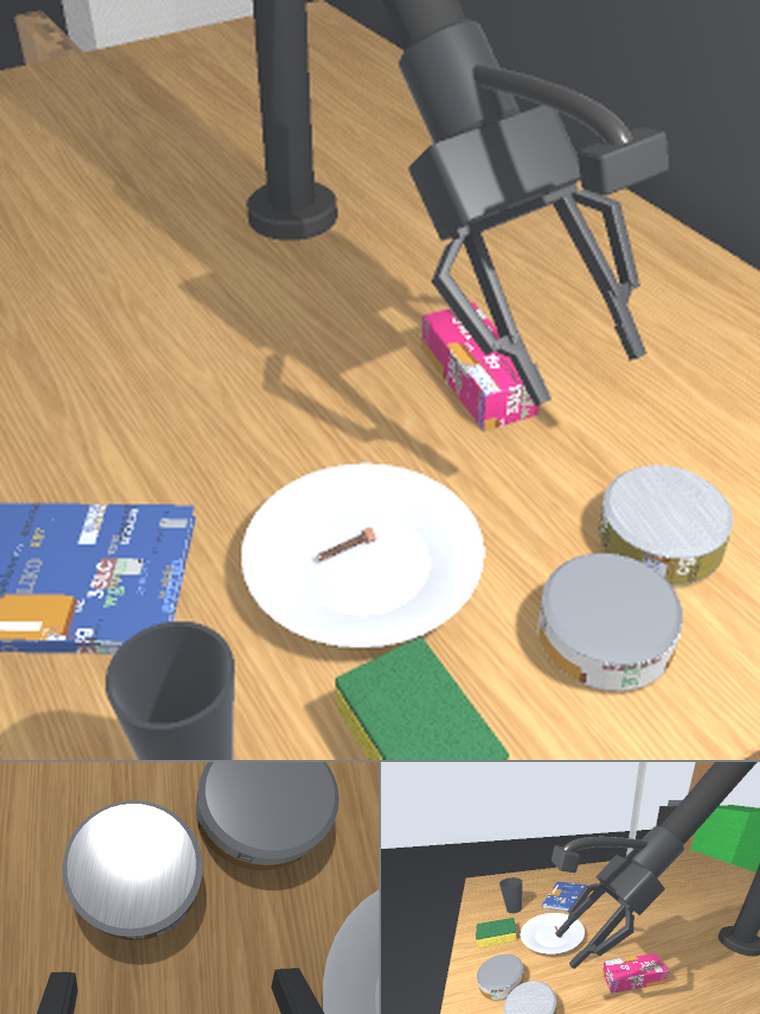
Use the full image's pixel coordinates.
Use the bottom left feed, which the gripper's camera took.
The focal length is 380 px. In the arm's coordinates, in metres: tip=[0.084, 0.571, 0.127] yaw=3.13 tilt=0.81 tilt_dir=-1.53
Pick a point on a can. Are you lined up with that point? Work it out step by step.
Can: pixel (132, 870)
Where the gripper would land if lowered vertically: (172, 976)
Gap right in the picture ~ -0.021 m
Gap up in the picture ~ 0.061 m
Picture right, in the arm's axes = (cos(yaw), sin(yaw)) = (cos(3.13), sin(3.13)) = (-1.000, 0.012)
Picture up, in the arm's axes = (-sin(yaw), cos(yaw)) = (-0.012, -1.000)
Move = gap right * picture right + gap up * picture up = -0.021 * (-1.000, 0.012) + 0.061 * (-0.012, -1.000) = (0.020, -0.061) m
New position = tip + move = (0.084, 0.571) + (0.020, -0.061) = (0.104, 0.510) m
Distance to move = sqrt(0.020**2 + (-0.061)**2) = 0.064 m
Lined up (within 0.02 m)? 0.064 >= 0.02, so no
